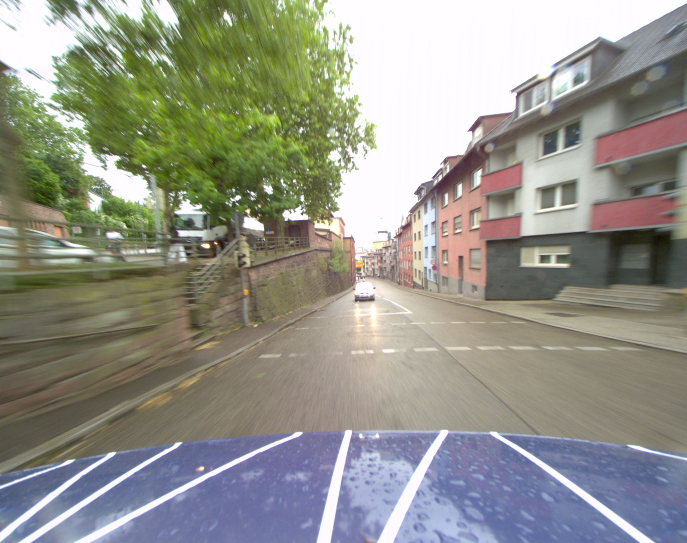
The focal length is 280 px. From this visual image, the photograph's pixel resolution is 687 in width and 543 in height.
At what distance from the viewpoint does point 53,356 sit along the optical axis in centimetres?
365

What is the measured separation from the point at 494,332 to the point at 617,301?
7.18 meters

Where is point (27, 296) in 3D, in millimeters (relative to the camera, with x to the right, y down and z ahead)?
(-4080, 331, 3737)

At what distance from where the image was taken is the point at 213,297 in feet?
29.7

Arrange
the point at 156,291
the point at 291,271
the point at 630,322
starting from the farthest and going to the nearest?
the point at 291,271 > the point at 630,322 > the point at 156,291

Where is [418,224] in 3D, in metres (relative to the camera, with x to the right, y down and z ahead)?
(11.01, -6.79, 41.83)

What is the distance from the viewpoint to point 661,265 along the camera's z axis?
11350mm

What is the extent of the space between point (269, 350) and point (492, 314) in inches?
395

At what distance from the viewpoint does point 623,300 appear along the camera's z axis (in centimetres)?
1111

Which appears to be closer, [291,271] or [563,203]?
[563,203]

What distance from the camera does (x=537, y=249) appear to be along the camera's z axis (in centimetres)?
1492

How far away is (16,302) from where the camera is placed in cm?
355

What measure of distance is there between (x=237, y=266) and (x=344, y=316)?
5.81m

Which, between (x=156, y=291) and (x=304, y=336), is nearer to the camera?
(x=156, y=291)

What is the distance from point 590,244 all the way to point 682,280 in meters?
3.23

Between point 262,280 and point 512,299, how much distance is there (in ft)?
45.7

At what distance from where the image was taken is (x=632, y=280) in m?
12.0

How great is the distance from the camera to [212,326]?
878 cm

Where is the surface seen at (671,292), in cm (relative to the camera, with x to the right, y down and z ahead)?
(1185, 76, 999)

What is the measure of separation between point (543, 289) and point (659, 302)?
4.54 m

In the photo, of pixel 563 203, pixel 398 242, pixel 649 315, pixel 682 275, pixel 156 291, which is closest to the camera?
pixel 156 291

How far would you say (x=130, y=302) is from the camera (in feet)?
16.1

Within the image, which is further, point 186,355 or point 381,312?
point 381,312
